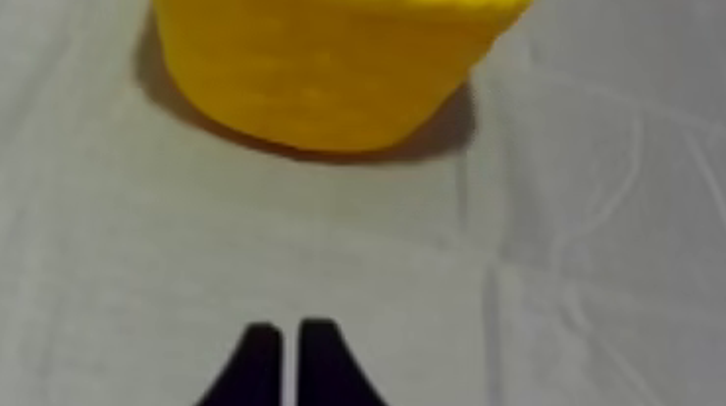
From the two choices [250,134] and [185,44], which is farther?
[250,134]

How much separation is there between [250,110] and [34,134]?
104 mm

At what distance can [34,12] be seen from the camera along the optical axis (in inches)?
15.47

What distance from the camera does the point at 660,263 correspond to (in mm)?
395

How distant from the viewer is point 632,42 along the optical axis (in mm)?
552

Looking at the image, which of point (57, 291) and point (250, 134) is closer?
point (57, 291)

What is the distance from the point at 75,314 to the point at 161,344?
0.036 m

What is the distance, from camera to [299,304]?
1.036ft

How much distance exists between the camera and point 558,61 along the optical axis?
1.637 ft

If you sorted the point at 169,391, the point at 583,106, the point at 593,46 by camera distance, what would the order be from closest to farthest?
the point at 169,391
the point at 583,106
the point at 593,46

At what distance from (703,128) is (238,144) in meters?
0.332

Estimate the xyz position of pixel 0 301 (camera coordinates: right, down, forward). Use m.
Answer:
(-0.142, 0.039, 0.275)

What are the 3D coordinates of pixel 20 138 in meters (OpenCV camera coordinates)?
(-0.160, -0.031, 0.331)

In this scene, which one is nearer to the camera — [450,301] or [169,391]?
[169,391]

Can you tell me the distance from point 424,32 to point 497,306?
0.420 feet

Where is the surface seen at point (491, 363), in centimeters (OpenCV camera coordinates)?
(5.6, 6.9, 32.2)

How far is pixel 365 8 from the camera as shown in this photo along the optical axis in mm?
297

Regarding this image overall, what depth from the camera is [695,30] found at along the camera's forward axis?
605 mm

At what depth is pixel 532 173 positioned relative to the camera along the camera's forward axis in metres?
0.414

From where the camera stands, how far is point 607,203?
415mm

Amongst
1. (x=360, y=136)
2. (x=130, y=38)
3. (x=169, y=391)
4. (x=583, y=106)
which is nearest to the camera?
(x=169, y=391)

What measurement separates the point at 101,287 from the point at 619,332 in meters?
0.240

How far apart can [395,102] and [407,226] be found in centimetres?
5.9
